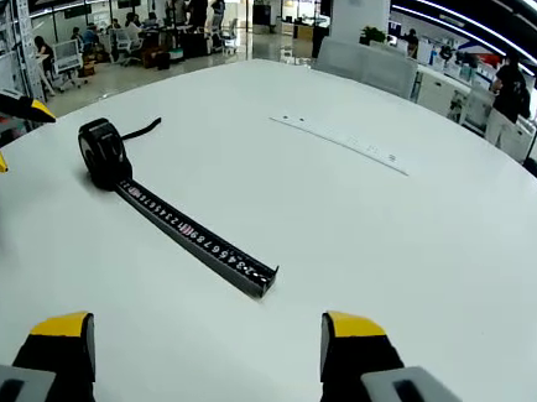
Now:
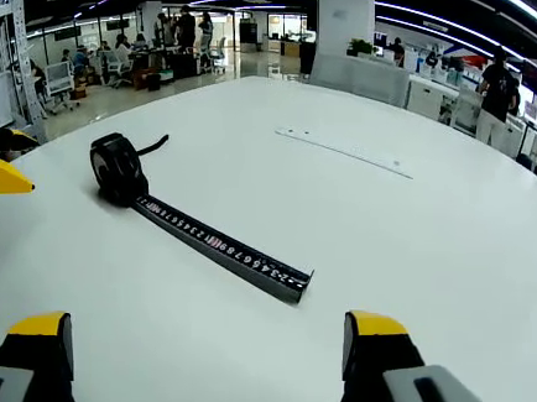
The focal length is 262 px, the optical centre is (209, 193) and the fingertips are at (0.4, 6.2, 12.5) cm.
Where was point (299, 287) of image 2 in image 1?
[262, 282]
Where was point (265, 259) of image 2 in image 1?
[233, 250]
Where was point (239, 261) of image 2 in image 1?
[207, 251]
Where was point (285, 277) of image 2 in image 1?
[250, 270]
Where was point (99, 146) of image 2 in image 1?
[85, 131]
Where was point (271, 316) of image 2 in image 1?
[236, 309]
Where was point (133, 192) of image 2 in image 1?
[116, 176]
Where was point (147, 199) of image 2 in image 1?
[130, 184]
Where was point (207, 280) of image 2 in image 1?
[176, 267]
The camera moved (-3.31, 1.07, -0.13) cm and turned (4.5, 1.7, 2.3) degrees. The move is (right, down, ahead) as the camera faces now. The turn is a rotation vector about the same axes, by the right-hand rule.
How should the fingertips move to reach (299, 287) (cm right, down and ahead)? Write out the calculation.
In image 1: (262, 282)
Lens distortion: too large to triangulate
Depth: about 20.6 cm
Right of the camera: about 7.7 cm
Down from the camera: about 8.1 cm
From the fingertips = (right, down, depth) - fingertips = (7.7, 8.1, 20.6) - (0.4, 6.2, 12.5) = (7.3, 1.9, 8.1) cm
Between the fingers? no
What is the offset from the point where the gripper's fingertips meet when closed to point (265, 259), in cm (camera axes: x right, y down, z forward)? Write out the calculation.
In image 1: (233, 250)
Lens distortion: small
Without the rotation = (233, 250) rotated by (-4.5, -1.7, -2.3) degrees = (228, 271)
Shift in x = 228 - 265 = -37 px
Pixels from centre = 228 - 209 = 19 px
Depth = (focal length * move right - pixels from centre * move ahead) / shift = (262 * (-3.31) - 19 * (-0.13)) / (-37) = (-867.22 - (-2.47)) / (-37) = -864.75 / (-37) = 23.4 cm
Right of the camera: about 5.2 cm
Down from the camera: about 6.1 cm
From the fingertips = (right, down, depth) - fingertips = (5.2, 6.1, 23.4) - (0.4, 6.2, 12.5) = (4.8, -0.1, 10.9) cm
Between the fingers? no
